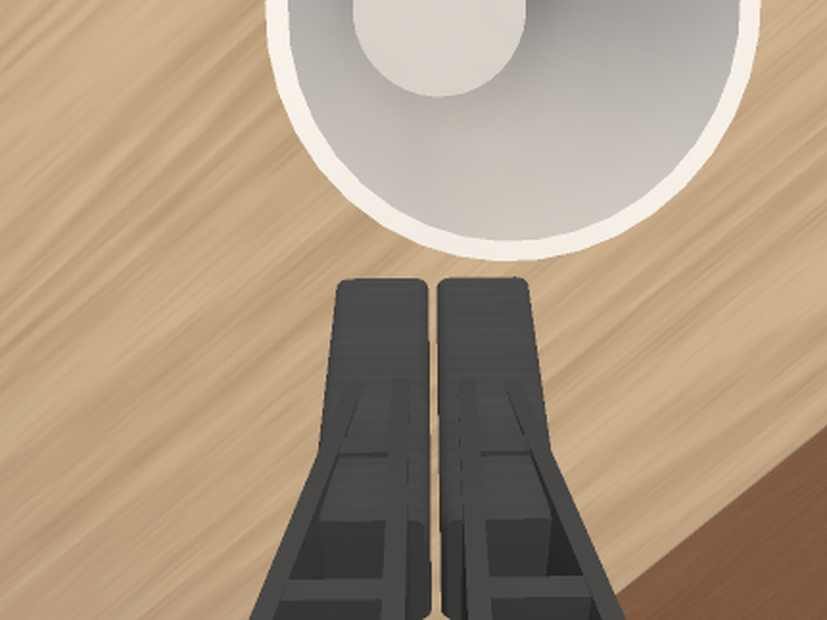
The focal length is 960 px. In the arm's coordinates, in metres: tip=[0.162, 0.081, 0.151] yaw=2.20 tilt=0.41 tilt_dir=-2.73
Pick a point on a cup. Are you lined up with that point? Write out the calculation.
Cup: pixel (513, 4)
Where the gripper would land: (379, 143)
Offset right in the image ≈ 0.033 m
Offset up in the image ≈ 0.034 m
Image right, in the arm's axes = (cos(yaw), sin(yaw)) = (cos(2.20), sin(2.20)) = (-0.589, 0.808)
Image up, in the arm's axes = (-sin(yaw), cos(yaw)) = (-0.808, -0.589)
Move = offset right × image right + offset up × image up = 0.033 × (-0.589, 0.808) + 0.034 × (-0.808, -0.589) = (-0.047, 0.007) m
Target = tip + move = (0.162, 0.081) + (-0.047, 0.007) = (0.115, 0.088) m
Length of the move = √((-0.047)² + 0.007²) = 0.048 m
Lined up (within 0.02 m)? 0.048 ≥ 0.02, so no
